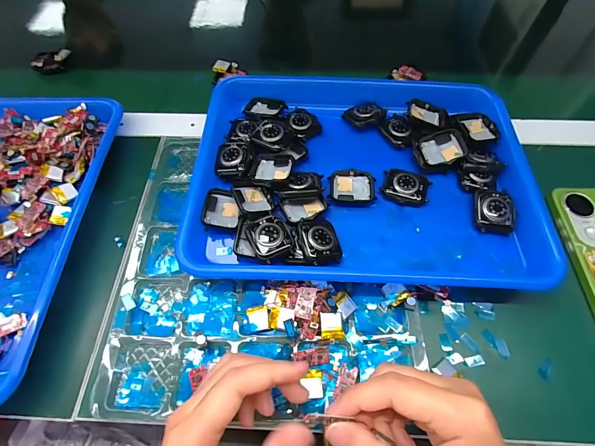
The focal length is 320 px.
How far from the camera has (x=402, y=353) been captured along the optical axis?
10.33 inches

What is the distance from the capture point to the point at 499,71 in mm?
1557

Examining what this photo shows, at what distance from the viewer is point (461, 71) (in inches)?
85.67

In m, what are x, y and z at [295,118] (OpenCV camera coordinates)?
(-0.002, -0.117, 0.356)

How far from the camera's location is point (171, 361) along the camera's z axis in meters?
0.265

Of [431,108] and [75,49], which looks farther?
[75,49]

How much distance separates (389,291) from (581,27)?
5.441 feet

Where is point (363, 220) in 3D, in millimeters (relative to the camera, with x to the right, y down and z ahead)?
(64, -3, 308)

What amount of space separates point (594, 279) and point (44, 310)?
1.580ft

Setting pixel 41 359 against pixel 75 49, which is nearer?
pixel 41 359

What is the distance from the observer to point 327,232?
28.7 centimetres

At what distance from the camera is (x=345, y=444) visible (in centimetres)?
17.4

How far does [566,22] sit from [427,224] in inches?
62.86

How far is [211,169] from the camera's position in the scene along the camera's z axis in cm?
31.8

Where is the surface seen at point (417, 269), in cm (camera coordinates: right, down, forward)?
(10.7, 4.2, 28.1)

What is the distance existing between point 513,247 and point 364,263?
141 mm

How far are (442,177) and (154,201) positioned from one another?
300 millimetres

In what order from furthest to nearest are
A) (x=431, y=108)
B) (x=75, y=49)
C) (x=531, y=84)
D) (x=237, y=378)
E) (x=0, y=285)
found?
1. (x=531, y=84)
2. (x=75, y=49)
3. (x=431, y=108)
4. (x=0, y=285)
5. (x=237, y=378)

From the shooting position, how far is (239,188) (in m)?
0.308

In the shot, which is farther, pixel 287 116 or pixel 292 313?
pixel 287 116

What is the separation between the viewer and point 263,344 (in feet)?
0.870

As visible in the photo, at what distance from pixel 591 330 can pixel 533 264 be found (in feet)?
0.245

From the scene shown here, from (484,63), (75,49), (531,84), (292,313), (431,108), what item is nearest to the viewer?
(292,313)
